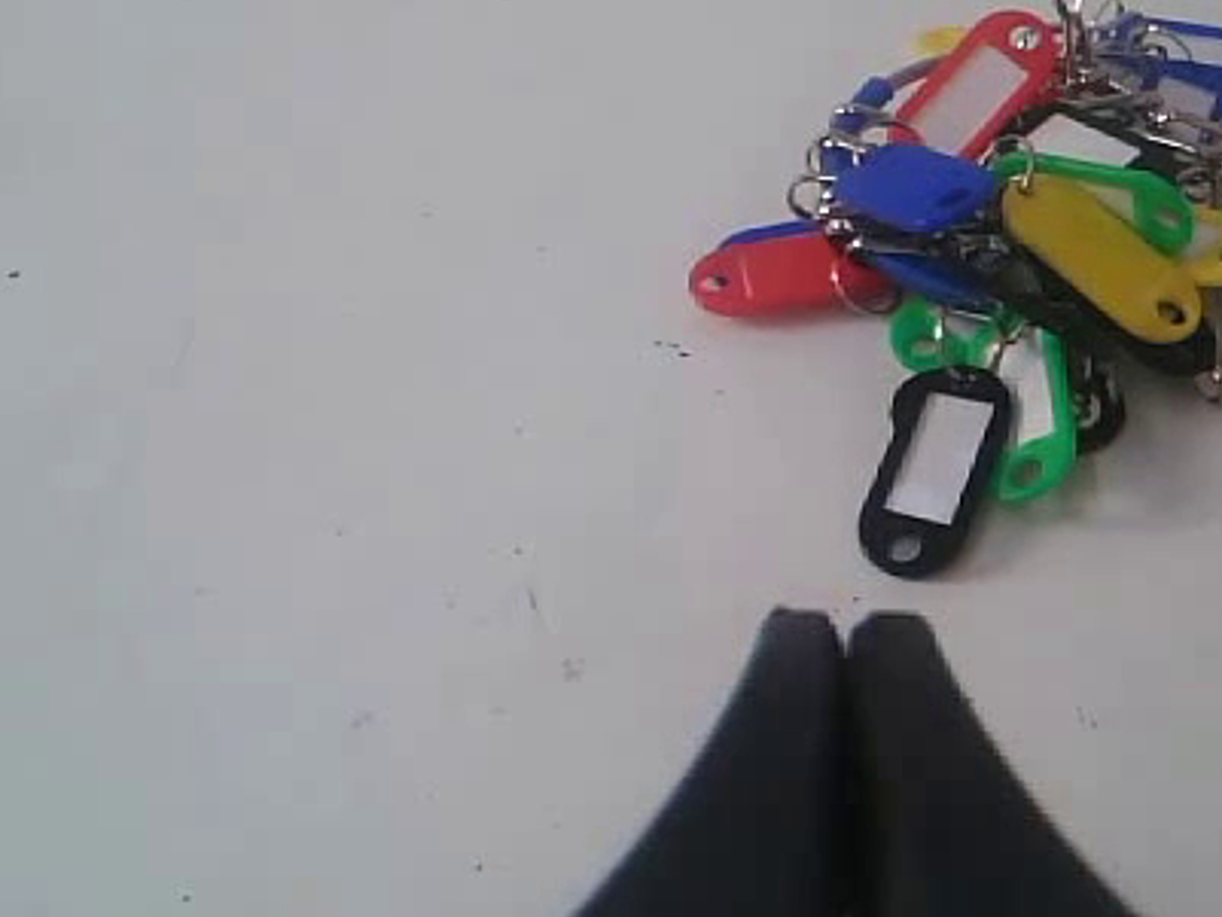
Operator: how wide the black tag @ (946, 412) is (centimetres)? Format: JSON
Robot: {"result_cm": 2.0}
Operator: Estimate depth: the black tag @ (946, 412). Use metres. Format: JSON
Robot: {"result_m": 0.283}
